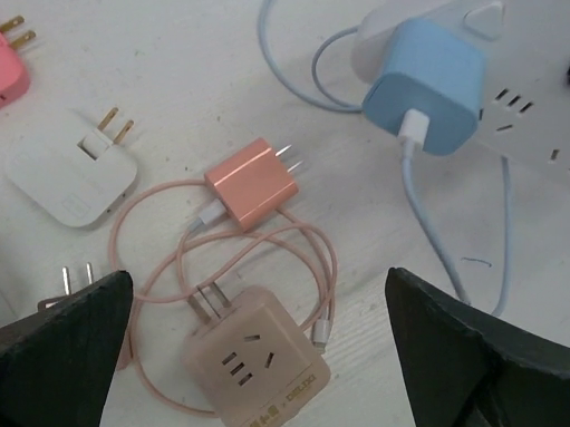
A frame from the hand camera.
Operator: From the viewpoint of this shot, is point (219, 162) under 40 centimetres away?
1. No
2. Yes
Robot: 2.
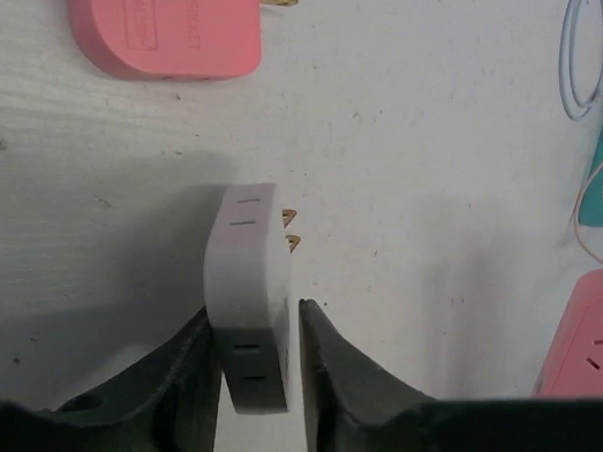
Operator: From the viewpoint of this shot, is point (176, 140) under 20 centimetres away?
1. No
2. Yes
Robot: 2.
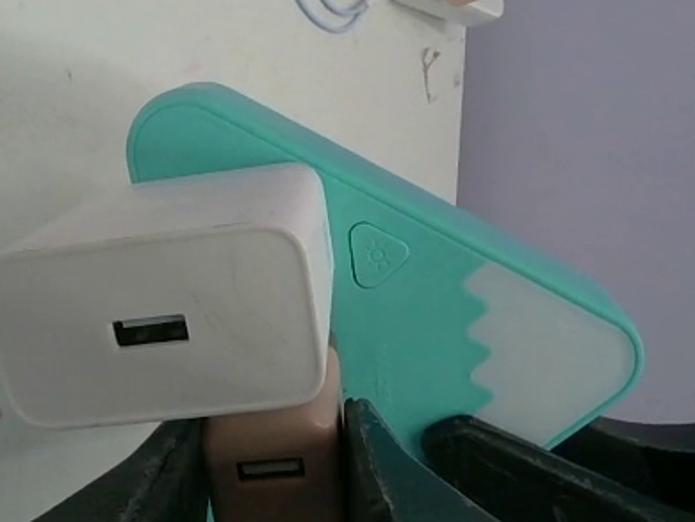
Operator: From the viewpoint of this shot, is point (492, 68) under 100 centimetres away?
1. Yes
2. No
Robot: 1.
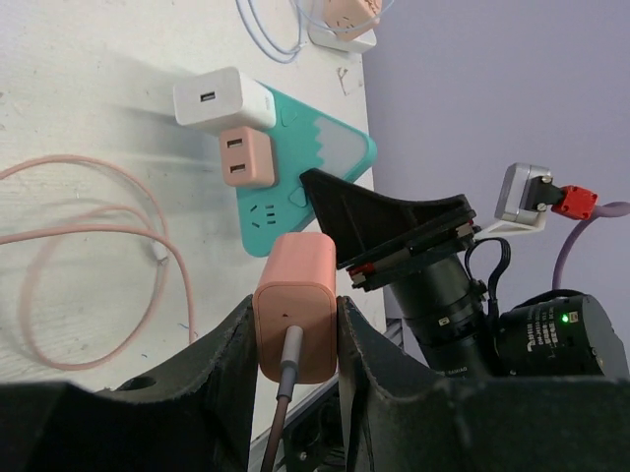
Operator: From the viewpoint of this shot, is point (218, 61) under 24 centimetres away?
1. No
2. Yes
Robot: 1.
